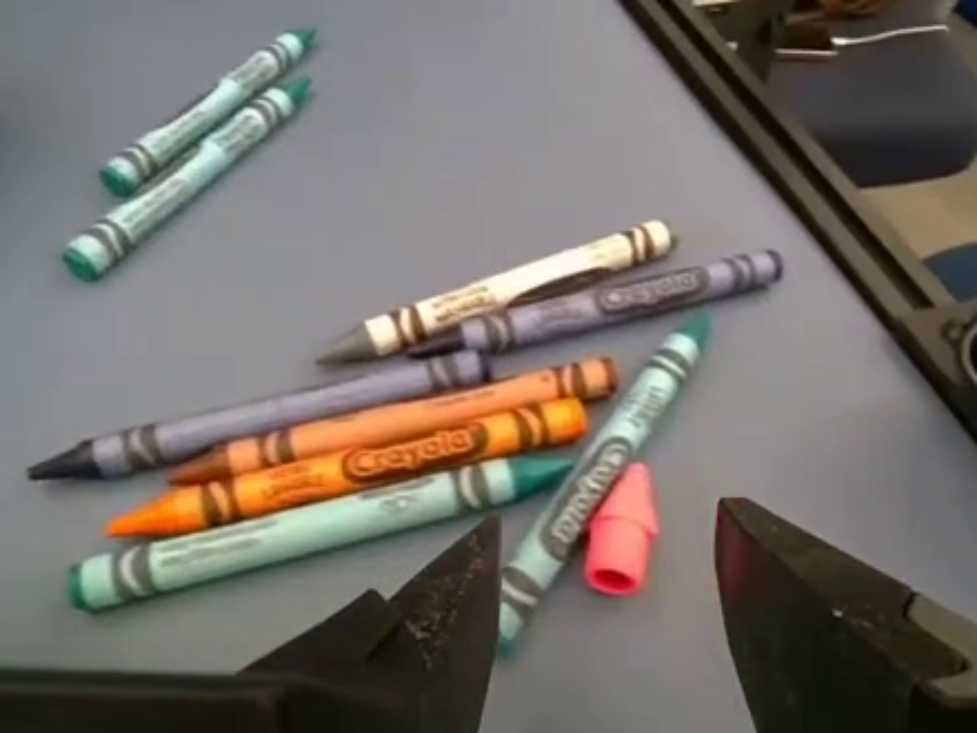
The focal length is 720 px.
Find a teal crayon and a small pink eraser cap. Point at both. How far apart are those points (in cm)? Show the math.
Teal crayon: at (116, 578), depth ≈ 12.3 cm
Small pink eraser cap: at (625, 518), depth ≈ 12.9 cm
Gap in the image plane ≈ 8.9 cm
Depth gap = 12.9 − 12.3 = 0.6 cm
Straight-line distance = √(gap in the image plane² + depth gap²) = √(8.9² + 0.6²) = 8.9 cm
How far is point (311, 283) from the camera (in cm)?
17.4
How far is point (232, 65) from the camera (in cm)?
22.8
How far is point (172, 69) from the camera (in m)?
0.226
